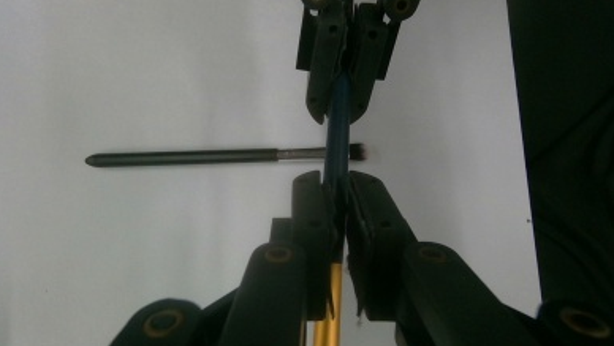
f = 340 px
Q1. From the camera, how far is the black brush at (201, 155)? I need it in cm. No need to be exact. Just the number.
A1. 19

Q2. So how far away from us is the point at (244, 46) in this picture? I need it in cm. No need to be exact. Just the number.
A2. 20

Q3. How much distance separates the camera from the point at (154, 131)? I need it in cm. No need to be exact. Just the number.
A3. 19

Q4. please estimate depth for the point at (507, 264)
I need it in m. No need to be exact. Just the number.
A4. 0.20

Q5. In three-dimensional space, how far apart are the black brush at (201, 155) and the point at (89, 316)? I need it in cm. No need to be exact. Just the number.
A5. 10

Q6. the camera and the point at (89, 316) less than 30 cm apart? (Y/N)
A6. Y

